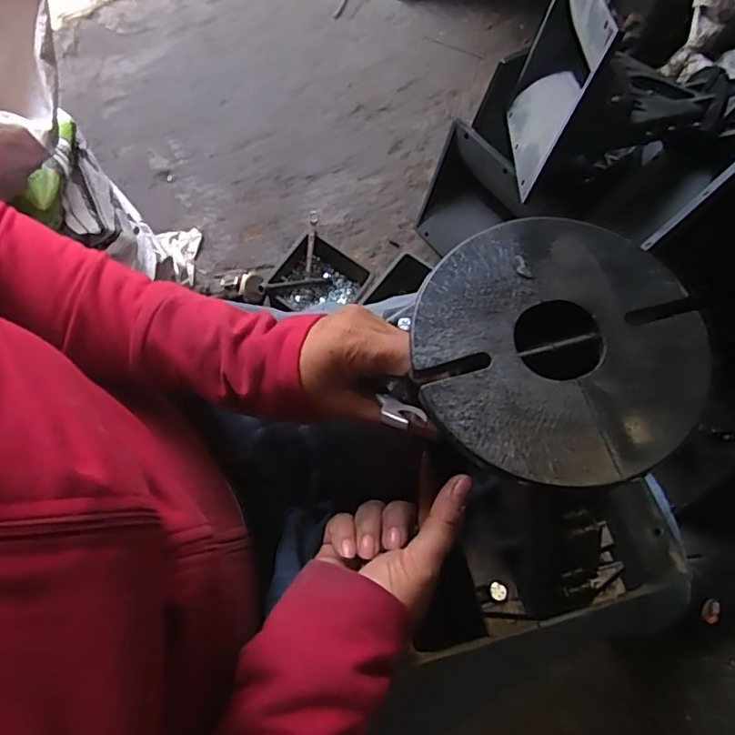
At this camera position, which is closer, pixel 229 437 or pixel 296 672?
pixel 296 672

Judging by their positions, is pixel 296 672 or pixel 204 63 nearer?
pixel 296 672

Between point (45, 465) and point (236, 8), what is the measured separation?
1.279 m

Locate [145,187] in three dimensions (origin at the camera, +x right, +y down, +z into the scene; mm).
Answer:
(-405, -328, 1026)

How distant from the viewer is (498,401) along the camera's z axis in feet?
0.722

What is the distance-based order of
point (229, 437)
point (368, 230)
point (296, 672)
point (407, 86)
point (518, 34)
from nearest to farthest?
point (296, 672) → point (229, 437) → point (368, 230) → point (407, 86) → point (518, 34)

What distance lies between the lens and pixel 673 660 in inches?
29.68

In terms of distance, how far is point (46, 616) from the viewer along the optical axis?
19.3 centimetres

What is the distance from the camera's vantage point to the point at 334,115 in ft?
3.640

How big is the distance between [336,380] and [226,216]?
79.4cm

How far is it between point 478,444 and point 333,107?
1.057 m

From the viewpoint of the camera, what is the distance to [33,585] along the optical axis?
19.4 cm

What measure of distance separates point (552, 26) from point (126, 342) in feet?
2.532

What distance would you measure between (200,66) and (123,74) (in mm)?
152

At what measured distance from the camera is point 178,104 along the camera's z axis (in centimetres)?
110.5

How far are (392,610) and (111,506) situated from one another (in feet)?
0.525

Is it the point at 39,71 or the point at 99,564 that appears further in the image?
the point at 39,71

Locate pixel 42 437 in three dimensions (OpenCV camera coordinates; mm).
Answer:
(-122, 26, 211)

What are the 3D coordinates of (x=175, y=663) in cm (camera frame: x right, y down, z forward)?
(-8.7, 13.4, 25.5)

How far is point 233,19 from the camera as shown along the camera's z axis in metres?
1.182

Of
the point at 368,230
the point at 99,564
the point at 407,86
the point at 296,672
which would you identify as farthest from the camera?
the point at 407,86

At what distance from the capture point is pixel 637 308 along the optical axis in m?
0.233

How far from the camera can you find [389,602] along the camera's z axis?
0.302 meters
